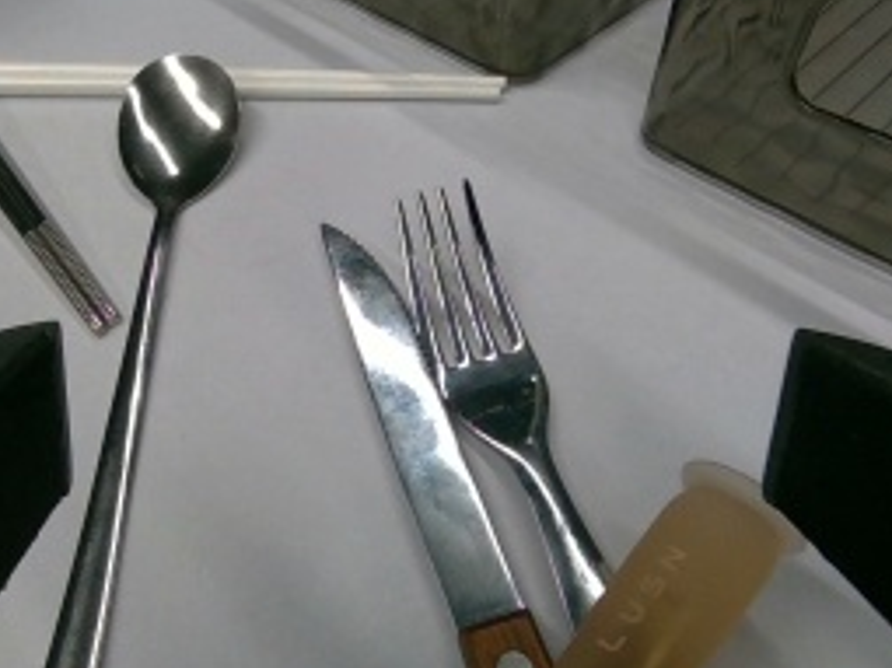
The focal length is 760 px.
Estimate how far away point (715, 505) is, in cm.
12.2
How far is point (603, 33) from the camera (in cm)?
25.2
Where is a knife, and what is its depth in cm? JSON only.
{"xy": [505, 659], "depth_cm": 12.6}
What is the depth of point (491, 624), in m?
0.130
